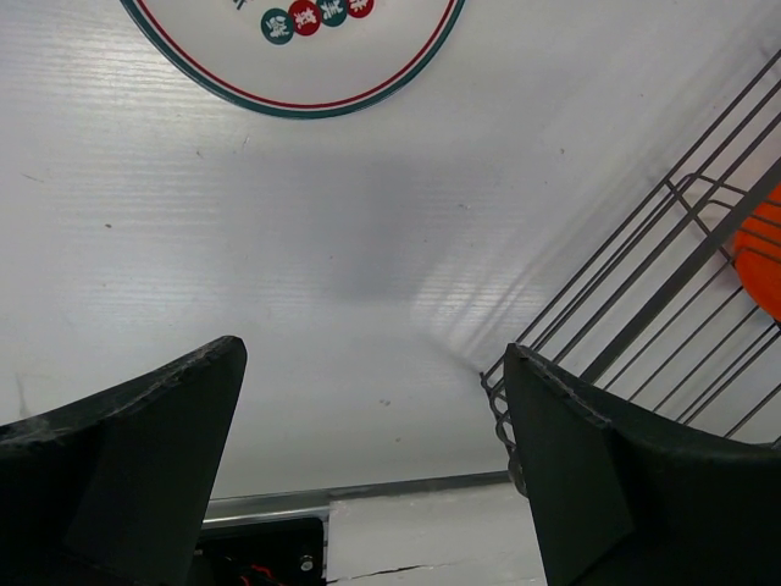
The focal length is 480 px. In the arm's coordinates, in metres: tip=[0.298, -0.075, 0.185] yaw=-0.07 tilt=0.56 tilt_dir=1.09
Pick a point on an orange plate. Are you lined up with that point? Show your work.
Orange plate: at (758, 271)
Going straight down, the gripper lands at: (317, 228)
Error right in the picture ≈ 0.325 m
Error up in the picture ≈ -0.039 m
Picture right, in the arm's axes = (cos(yaw), sin(yaw)) = (cos(-0.07), sin(-0.07)) = (0.998, -0.070)
Picture up, in the arm's axes = (-sin(yaw), cos(yaw)) = (0.070, 0.998)
Move = error right × picture right + error up × picture up = 0.325 × (0.998, -0.070) + (-0.039) × (0.070, 0.998) = (0.322, -0.062) m
Goal = tip + move = (0.298, -0.075) + (0.322, -0.062) = (0.620, -0.137) m
Length of the move = √(0.322² + (-0.062)²) = 0.328 m
Lined up (within 0.02 m)? 0.328 ≥ 0.02, so no
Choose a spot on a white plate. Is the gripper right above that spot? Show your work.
White plate: at (281, 57)
Going straight down, the gripper lands at: (317, 228)
Error right in the picture ≈ -0.017 m
Error up in the picture ≈ 0.096 m
Picture right, in the arm's axes = (cos(yaw), sin(yaw)) = (cos(-0.07), sin(-0.07)) = (0.998, -0.070)
Picture up, in the arm's axes = (-sin(yaw), cos(yaw)) = (0.070, 0.998)
Move = error right × picture right + error up × picture up = -0.017 × (0.998, -0.070) + 0.096 × (0.070, 0.998) = (-0.010, 0.097) m
Goal = tip + move = (0.298, -0.075) + (-0.010, 0.097) = (0.288, 0.022) m
Length of the move = √((-0.010)² + 0.097²) = 0.098 m
Lined up (within 0.02 m)? 0.098 ≥ 0.02, so no
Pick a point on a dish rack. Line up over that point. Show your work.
Dish rack: at (698, 360)
Going straight down, the gripper lands at: (317, 228)
Error right in the picture ≈ 0.335 m
Error up in the picture ≈ -0.137 m
Picture right, in the arm's axes = (cos(yaw), sin(yaw)) = (cos(-0.07), sin(-0.07)) = (0.998, -0.070)
Picture up, in the arm's axes = (-sin(yaw), cos(yaw)) = (0.070, 0.998)
Move = error right × picture right + error up × picture up = 0.335 × (0.998, -0.070) + (-0.137) × (0.070, 0.998) = (0.325, -0.160) m
Goal = tip + move = (0.298, -0.075) + (0.325, -0.160) = (0.623, -0.235) m
Length of the move = √(0.325² + (-0.160)²) = 0.362 m
Lined up already (within 0.02 m)? 0.362 ≥ 0.02, so no
